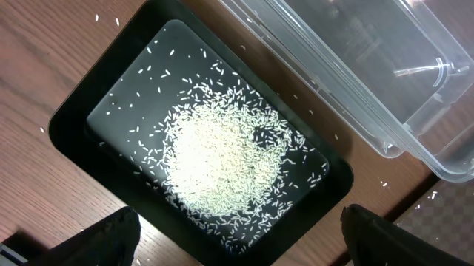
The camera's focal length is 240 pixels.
Operator: If I'm looking through this camera, how far away is the black tray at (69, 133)?
(a) 25.4cm (b) 49.7cm
Robot: a
Operator: What lateral offset do the fingertips have to make up to be aligned with the black tray?
(a) 17.9cm left (b) 17.9cm right
Robot: a
